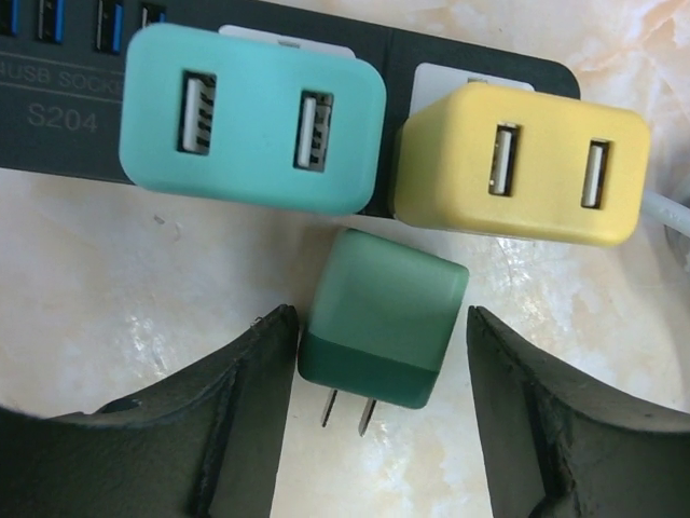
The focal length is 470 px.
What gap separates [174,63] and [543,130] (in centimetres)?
6.0

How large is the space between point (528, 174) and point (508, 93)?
1.4cm

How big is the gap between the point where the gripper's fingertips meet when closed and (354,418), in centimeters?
3.9

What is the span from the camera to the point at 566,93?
0.391 feet

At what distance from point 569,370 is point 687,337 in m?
0.116

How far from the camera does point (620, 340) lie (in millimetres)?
167

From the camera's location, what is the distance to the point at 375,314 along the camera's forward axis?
132 mm

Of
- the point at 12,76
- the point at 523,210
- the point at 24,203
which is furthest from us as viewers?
the point at 24,203

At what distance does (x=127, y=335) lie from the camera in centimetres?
15.1

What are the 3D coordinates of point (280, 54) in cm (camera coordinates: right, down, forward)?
(-1.0, -3.1, 7.1)

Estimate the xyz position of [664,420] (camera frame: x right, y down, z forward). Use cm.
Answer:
(4.3, 2.2, 5.9)

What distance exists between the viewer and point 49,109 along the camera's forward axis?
0.369ft

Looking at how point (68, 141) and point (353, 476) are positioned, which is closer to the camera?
point (68, 141)

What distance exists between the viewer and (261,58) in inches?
2.80

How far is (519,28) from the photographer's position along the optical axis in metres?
0.148

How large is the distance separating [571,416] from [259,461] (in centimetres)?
6.9

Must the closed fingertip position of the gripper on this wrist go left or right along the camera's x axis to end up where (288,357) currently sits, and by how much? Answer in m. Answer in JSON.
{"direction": "left", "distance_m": 0.028}

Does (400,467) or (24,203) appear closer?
(24,203)

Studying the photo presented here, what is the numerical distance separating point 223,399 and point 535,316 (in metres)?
0.120

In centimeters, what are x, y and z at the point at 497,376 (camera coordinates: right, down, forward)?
(3.6, 2.8, 10.8)

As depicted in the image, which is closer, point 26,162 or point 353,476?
point 26,162

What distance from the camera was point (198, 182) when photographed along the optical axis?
7.4 cm

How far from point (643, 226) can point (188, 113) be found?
160 mm

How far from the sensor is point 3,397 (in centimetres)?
15.1

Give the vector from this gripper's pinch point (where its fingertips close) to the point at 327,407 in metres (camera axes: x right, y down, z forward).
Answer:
(-0.018, 0.031, 0.011)

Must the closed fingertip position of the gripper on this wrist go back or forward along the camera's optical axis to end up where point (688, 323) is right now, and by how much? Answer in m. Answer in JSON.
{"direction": "forward", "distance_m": 0.020}

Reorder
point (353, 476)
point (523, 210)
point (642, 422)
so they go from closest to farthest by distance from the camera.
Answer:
point (642, 422) < point (523, 210) < point (353, 476)
